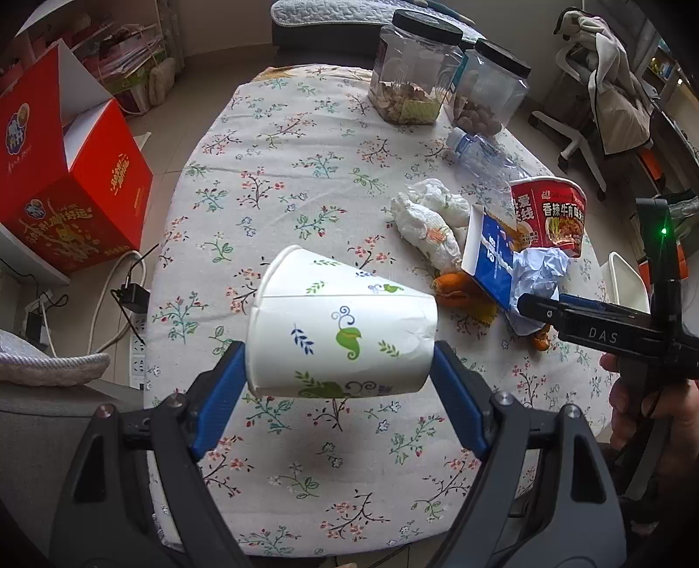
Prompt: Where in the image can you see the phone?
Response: I don't see a phone.

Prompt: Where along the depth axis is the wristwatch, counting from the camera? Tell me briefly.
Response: I don't see a wristwatch.

Prompt: Given pixel (x=488, y=84) and pixel (x=162, y=124), return the one farther from the camera. Tell me briefly.
Response: Pixel (x=162, y=124) is the more distant one.

Prompt: Please estimate how far pixel (x=354, y=279) lies from the white paper cup near (x=337, y=332). Tell me briefly.
Response: Around 0.028 meters.

